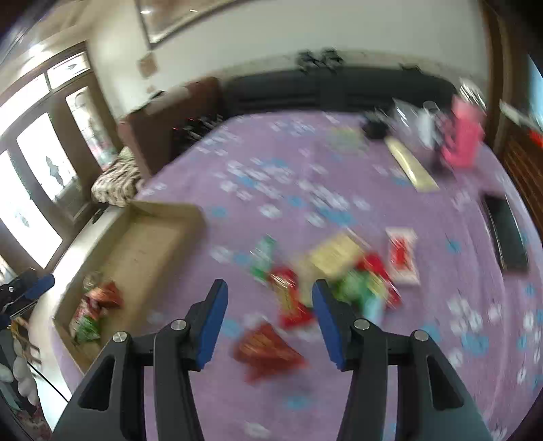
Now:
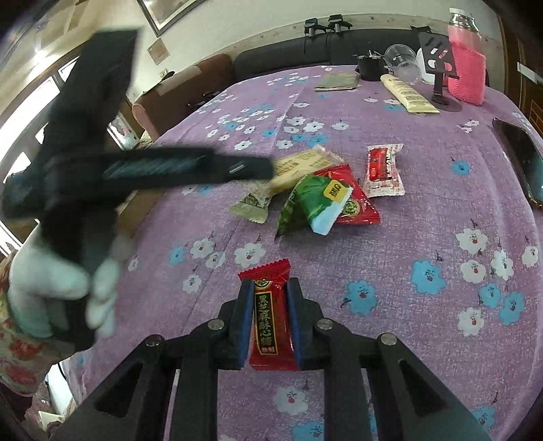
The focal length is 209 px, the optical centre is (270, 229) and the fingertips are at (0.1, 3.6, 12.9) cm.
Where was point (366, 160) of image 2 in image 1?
[388, 246]
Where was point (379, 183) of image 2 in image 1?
[400, 270]
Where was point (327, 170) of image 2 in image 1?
[364, 261]
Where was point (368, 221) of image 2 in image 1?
[396, 304]
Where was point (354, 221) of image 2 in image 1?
[387, 305]
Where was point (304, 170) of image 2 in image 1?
[347, 262]
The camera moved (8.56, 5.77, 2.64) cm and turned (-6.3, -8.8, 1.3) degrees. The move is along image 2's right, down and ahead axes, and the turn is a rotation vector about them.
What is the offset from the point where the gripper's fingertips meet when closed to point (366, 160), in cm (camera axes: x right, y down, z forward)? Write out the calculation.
Match in image 1: (388, 246)
Lens distortion: too large to triangulate
Depth by eye ≈ 17.9 cm
Right of the camera ≈ 9.3 cm
Down from the camera ≈ -6.7 cm
Offset = (right, down, depth) - fingertips = (9.3, -6.7, 17.9) - (0.1, 3.6, 12.9) = (9.2, -10.3, 5.0) cm
Between the fingers? no
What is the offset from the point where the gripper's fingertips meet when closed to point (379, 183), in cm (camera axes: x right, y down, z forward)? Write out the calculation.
Match in image 1: (400, 270)
Lens distortion: too large to triangulate
Depth by eye ≈ 14.7 cm
Right of the camera ≈ 8.6 cm
Down from the camera ≈ -3.7 cm
Offset = (right, down, depth) - fingertips = (8.6, -3.7, 14.7) - (0.1, 3.6, 12.9) = (8.5, -7.3, 1.8) cm
Between the fingers? no
